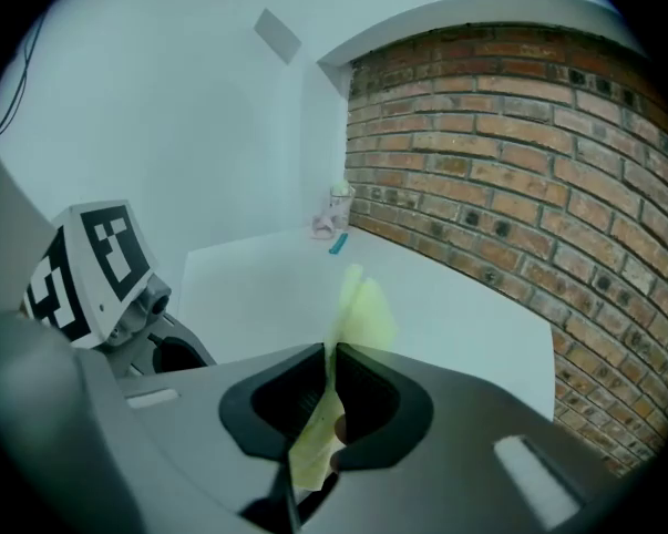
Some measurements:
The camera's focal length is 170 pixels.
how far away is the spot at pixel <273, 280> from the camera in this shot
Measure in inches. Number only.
13.0
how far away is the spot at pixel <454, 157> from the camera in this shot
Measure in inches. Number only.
12.7
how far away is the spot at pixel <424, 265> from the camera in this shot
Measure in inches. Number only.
16.6
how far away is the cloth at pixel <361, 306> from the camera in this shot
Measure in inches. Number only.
4.7
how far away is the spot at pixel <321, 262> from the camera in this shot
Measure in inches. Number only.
16.2
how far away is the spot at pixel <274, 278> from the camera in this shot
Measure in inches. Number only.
13.2
